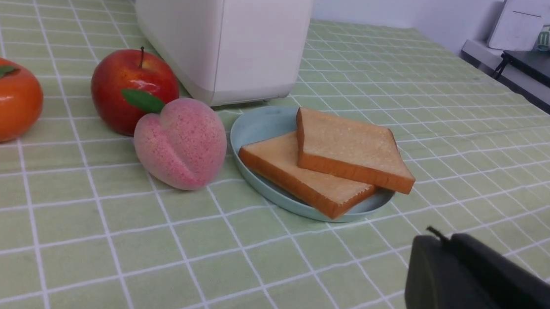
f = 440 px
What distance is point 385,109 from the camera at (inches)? About 27.2 in.
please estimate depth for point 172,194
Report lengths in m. About 0.390 m.
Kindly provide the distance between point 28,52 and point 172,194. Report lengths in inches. About 10.7 in.
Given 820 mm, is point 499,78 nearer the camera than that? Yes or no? No.
